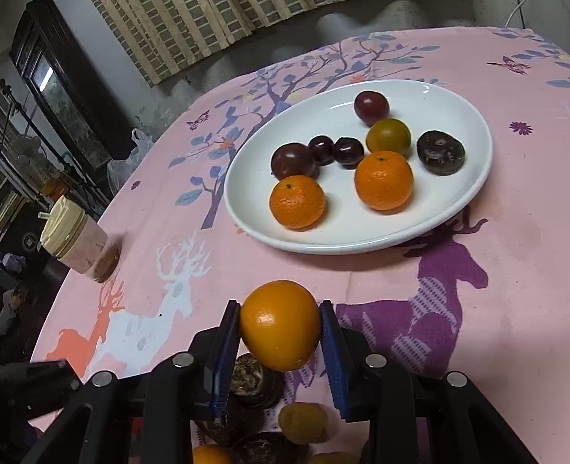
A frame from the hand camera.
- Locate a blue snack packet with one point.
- No blue snack packet visible
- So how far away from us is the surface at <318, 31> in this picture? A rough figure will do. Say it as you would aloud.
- Eighty-four centimetres
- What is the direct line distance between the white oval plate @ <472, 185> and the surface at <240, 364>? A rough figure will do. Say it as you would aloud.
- Nineteen centimetres
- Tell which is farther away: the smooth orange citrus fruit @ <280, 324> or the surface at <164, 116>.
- The surface at <164, 116>
